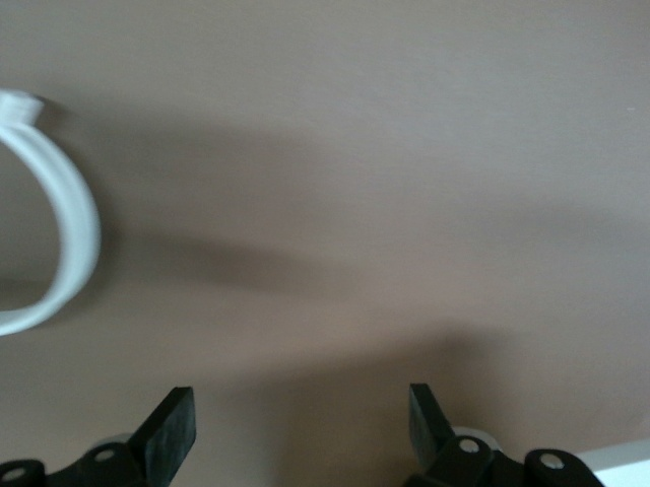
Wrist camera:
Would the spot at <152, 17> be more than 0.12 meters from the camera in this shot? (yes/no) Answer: yes
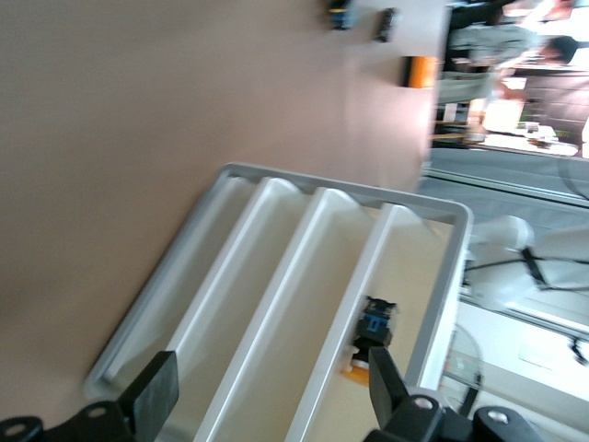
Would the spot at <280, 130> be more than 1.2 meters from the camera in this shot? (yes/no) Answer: no
